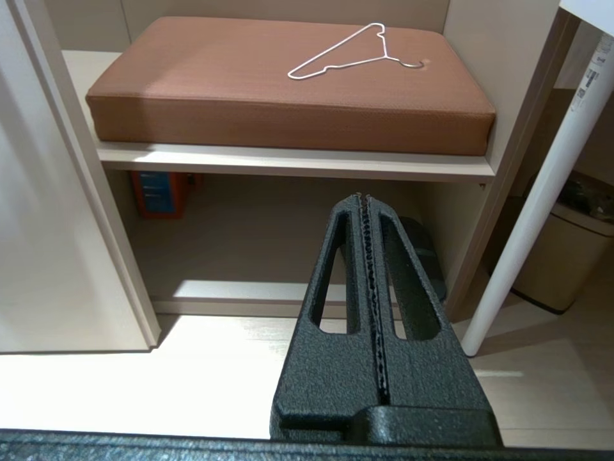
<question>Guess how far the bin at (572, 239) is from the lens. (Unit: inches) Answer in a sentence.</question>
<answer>From where the picture was taken, the bin at (572, 239) is about 33.6 inches away.</answer>
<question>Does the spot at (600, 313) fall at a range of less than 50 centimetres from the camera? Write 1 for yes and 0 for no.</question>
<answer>0</answer>
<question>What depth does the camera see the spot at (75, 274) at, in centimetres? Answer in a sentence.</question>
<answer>The estimated depth of the spot at (75, 274) from the camera is 74.4 centimetres.</answer>
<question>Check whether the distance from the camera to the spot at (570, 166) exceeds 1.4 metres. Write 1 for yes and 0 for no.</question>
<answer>0</answer>
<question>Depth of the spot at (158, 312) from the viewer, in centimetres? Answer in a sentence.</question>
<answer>Seen from the camera, the spot at (158, 312) lies at a depth of 97.3 centimetres.</answer>
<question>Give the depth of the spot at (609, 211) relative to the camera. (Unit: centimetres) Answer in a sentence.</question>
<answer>Measured from the camera, the spot at (609, 211) is 79.9 centimetres away.</answer>
